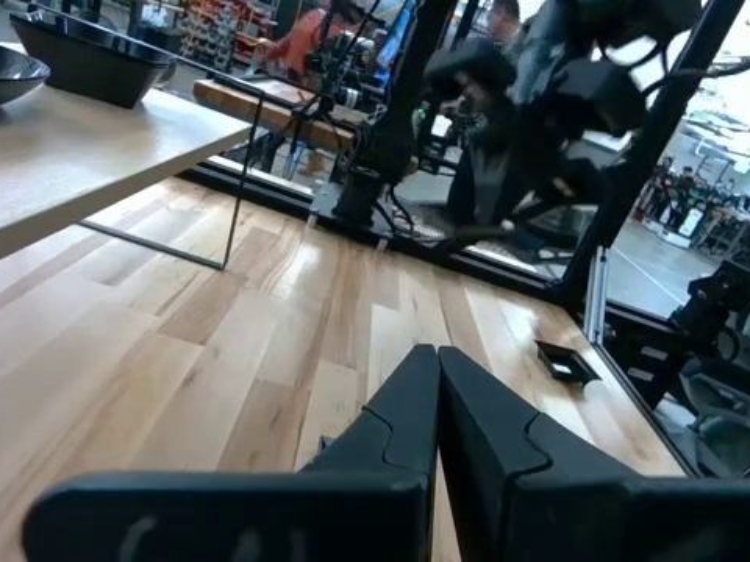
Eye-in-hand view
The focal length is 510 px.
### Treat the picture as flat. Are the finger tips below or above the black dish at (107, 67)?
Below

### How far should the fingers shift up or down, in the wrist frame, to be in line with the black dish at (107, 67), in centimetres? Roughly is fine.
Up: 8 cm

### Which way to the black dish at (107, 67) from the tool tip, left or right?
Left

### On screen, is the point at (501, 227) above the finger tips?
Yes

